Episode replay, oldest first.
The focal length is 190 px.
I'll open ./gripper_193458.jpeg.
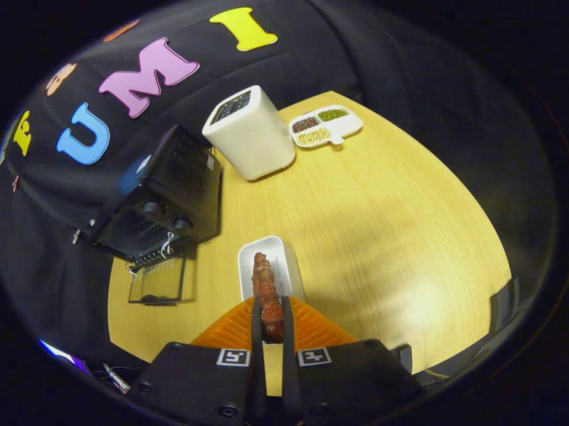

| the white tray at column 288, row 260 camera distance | 9.4 inches |
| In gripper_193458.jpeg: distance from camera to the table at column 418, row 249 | 7.8 inches |
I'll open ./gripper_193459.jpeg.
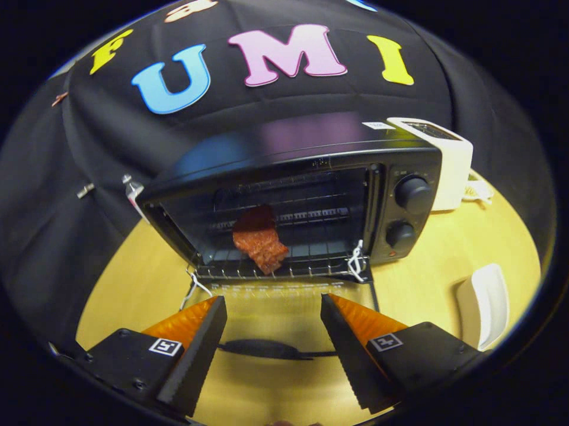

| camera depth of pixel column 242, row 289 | 10.6 inches |
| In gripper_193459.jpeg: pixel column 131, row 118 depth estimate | 19.5 inches |
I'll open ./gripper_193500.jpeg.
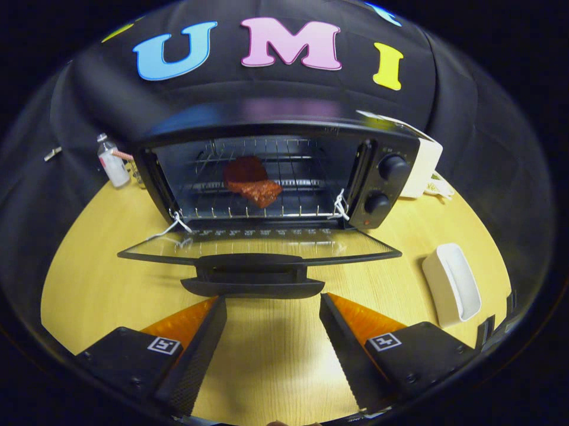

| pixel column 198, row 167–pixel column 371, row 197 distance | 11.9 inches |
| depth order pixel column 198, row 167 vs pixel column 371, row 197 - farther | pixel column 198, row 167 |
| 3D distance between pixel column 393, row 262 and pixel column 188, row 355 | 11.7 inches |
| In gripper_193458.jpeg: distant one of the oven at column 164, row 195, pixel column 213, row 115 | pixel column 213, row 115 |
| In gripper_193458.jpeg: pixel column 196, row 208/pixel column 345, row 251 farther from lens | pixel column 196, row 208 |
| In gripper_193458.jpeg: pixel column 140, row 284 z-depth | 16.4 inches |
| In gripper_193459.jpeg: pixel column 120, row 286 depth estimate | 12.7 inches |
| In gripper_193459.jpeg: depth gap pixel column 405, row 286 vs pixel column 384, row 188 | 2.0 inches |
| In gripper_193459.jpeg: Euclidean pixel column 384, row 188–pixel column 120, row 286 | 22.7 inches |
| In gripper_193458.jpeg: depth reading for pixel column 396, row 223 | 9.0 inches |
